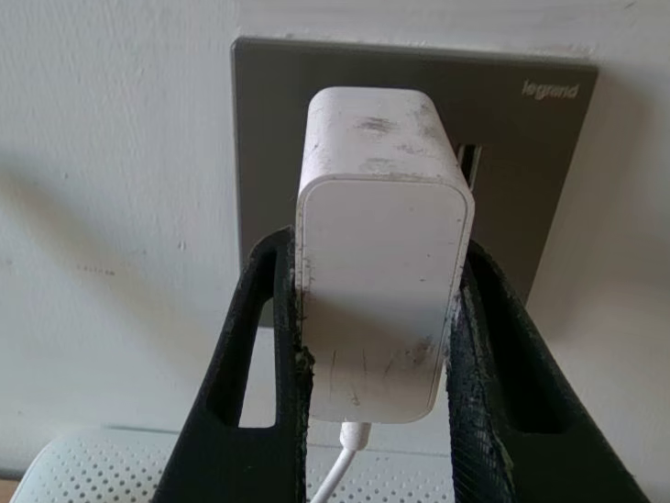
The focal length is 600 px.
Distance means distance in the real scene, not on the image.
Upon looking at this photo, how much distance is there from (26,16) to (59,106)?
0.022m

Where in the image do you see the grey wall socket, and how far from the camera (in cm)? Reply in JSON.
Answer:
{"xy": [536, 150], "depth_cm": 15.1}

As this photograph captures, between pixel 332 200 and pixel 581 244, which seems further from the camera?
pixel 581 244

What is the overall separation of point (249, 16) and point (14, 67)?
0.063 metres

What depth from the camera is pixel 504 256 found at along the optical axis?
0.548 ft

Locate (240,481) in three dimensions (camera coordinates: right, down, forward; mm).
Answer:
(-12, 29, 73)

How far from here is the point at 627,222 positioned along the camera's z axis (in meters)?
0.170

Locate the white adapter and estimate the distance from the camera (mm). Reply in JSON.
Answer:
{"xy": [383, 260], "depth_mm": 104}

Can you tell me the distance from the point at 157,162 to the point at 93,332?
6.8 cm

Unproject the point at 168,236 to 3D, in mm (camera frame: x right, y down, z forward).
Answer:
(-50, -4, 177)

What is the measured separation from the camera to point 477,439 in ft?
0.282

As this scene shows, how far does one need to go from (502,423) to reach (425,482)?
153mm

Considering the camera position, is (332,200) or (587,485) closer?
(587,485)

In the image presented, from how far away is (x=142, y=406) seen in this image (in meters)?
0.213

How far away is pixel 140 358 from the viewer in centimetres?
20.1

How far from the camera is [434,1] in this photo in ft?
0.476

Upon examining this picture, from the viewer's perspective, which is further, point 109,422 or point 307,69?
point 109,422

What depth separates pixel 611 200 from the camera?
0.167 metres

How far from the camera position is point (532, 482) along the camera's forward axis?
0.071 meters
